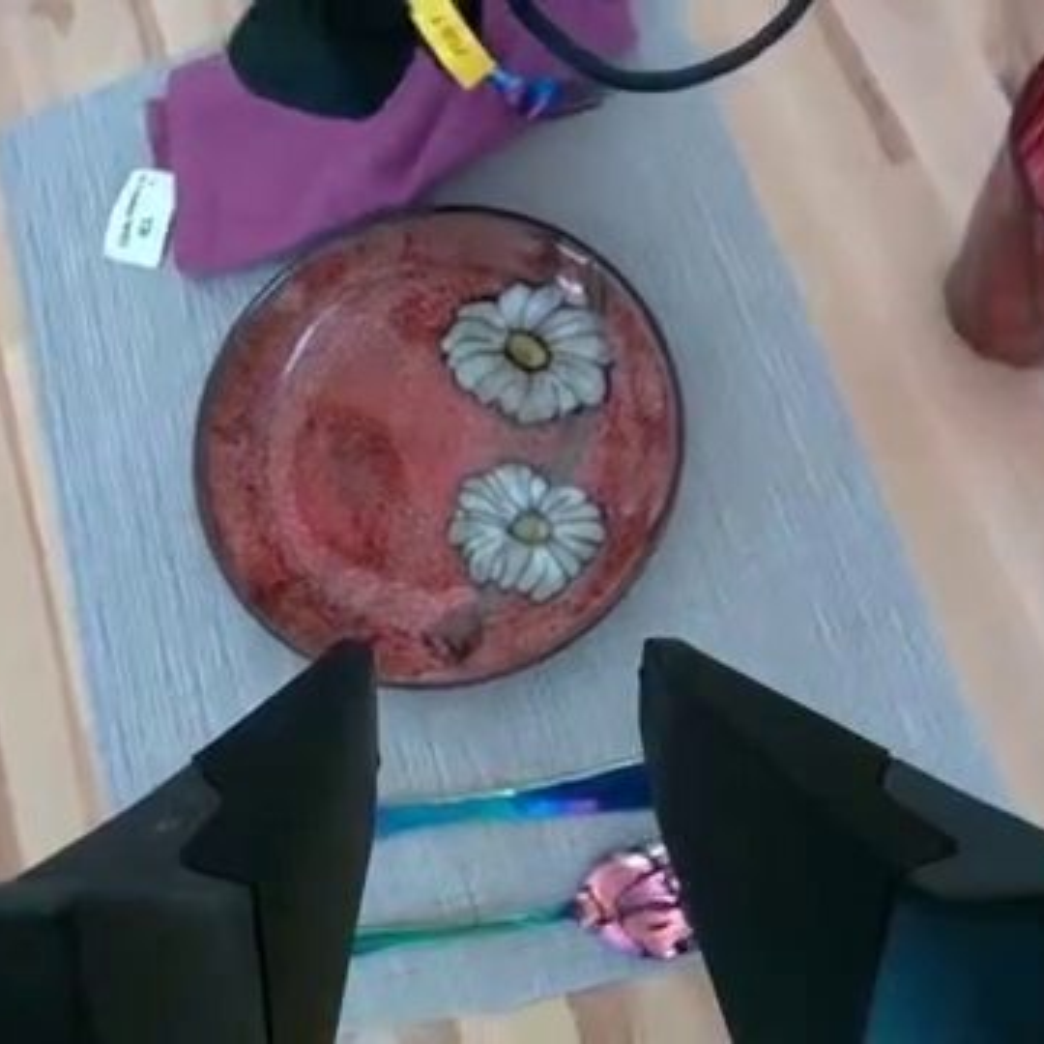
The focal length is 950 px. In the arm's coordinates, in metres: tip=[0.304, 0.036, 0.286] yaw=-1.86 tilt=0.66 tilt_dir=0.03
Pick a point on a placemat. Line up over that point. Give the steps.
Placemat: at (778, 584)
Spot straight below the gripper: (619, 750)
Offset right in the picture ≈ 0.067 m
Offset up in the picture ≈ 0.066 m
Picture right, in the arm's axes = (cos(yaw), sin(yaw)) = (cos(-1.86), sin(-1.86)) = (-0.285, -0.958)
Picture up, in the arm's axes = (-sin(yaw), cos(yaw)) = (0.958, -0.285)
Move = offset right × picture right + offset up × picture up = 0.067 × (-0.285, -0.958) + 0.066 × (0.958, -0.285) = (0.044, -0.083) m
Target = tip + move = (0.304, 0.036) + (0.044, -0.083) = (0.348, -0.047) m
Length of the move = √(0.044² + (-0.083)²) = 0.094 m
Already lined up (within 0.02 m)? 0.094 ≥ 0.02, so no
